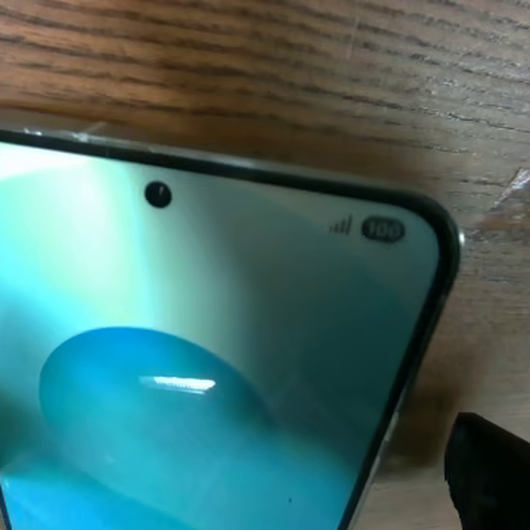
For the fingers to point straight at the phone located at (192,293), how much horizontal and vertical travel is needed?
left 4 mm, then up 35 mm
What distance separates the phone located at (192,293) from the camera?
75 mm
